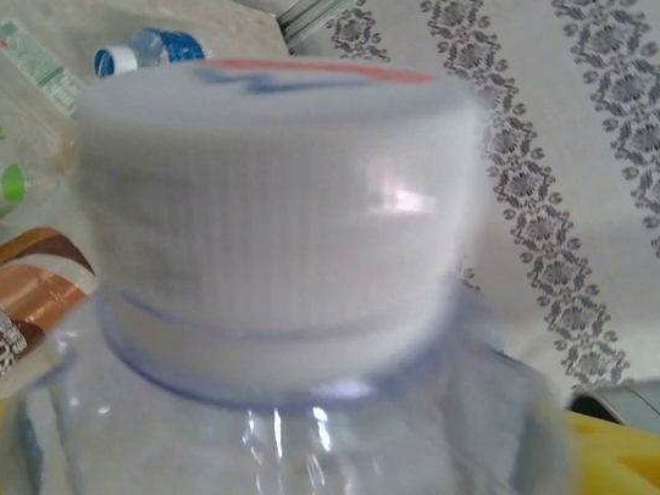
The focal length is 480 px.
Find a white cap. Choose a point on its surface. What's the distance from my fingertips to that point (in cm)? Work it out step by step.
Where the fingertips would meet: pixel (275, 422), depth: about 9.4 cm
White cap: pixel (115, 60), depth: about 37.0 cm
Ahead = object depth - fingertip depth = 37.0 - 9.4 = 27.6 cm
Right of the fingertips: about -12.2 cm
Down from the fingertips: about -17.9 cm
Total distance = sqrt(ahead^2 + right^2 + down^2) = sqrt(27.6^2 + (-12.2)^2 + (-17.9)^2) = 35.1 cm
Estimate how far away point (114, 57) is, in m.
0.370
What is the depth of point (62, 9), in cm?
40.4
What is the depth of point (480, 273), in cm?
64.9
